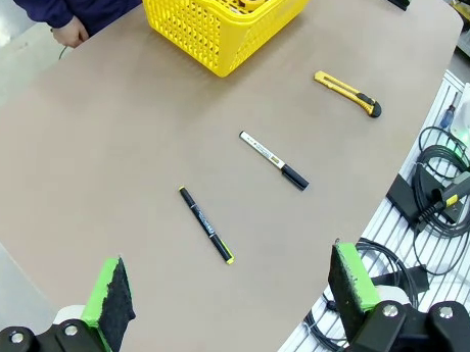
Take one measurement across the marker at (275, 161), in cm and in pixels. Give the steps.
True size ~ 13.7 cm
Edges: (241, 132), (305, 187)
Size in the image = sqrt((305 - 241)**2 + (187 - 132)**2) = 84 px
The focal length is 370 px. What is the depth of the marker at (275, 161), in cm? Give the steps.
Distance from the camera = focal length * true size / size in the image = 370 * 13.7 / 84 = 60.3 cm
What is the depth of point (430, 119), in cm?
85.1
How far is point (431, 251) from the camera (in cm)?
68.9
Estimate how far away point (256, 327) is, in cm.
47.2
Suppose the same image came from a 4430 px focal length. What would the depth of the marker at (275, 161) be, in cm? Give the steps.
Distance from the camera = focal length * true size / size in the image = 4430 * 13.7 / 84 = 722.5 cm
